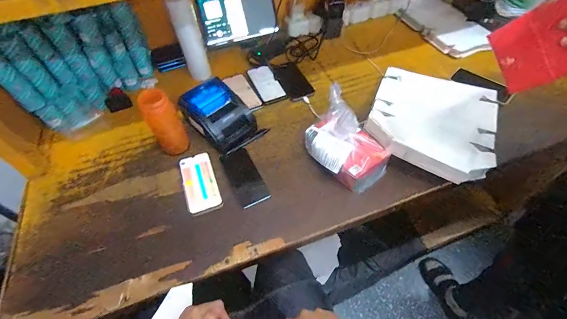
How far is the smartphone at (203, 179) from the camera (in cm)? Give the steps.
Edges: (191, 156), (207, 211)
Actual size across the line of sight ≈ 13.8 cm
Size in pixels = sqrt((207 - 191)^2 + (211 - 156)^2) = 57 px
Focal length ≈ 290 px
Depth = focal length * actual size / size in pixels = 290 * 13.8 / 57 = 70.2 cm
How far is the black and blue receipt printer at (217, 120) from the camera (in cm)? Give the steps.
Edges: (191, 88), (245, 145)
Actual size across the line of sight ≈ 20.8 cm
Size in pixels = sqrt((245 - 191)^2 + (145 - 88)^2) = 79 px
Depth = focal length * actual size / size in pixels = 290 * 20.8 / 79 = 76.4 cm
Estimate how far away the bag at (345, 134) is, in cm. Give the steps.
Edges: (329, 94), (385, 171)
Actual size across the line of sight ≈ 21.2 cm
Size in pixels = sqrt((385 - 329)^2 + (171 - 94)^2) = 95 px
Depth = focal length * actual size / size in pixels = 290 * 21.2 / 95 = 64.7 cm
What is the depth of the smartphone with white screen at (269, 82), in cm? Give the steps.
Edges: (255, 67), (275, 101)
Actual size across the line of sight ≈ 12.3 cm
Size in pixels = sqrt((275 - 255)^2 + (101 - 67)^2) = 39 px
Depth = focal length * actual size / size in pixels = 290 * 12.3 / 39 = 91.5 cm
